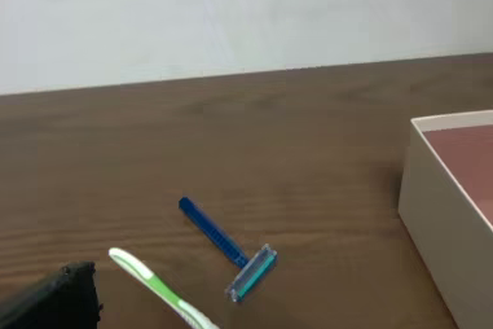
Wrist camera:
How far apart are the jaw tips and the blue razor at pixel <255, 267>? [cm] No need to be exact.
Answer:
22
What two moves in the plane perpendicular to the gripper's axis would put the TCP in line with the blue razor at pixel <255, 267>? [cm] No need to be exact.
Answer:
2 left; 15 down
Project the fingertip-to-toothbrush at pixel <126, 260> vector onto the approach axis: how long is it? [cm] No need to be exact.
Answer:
16
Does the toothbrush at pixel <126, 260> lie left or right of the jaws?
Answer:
left
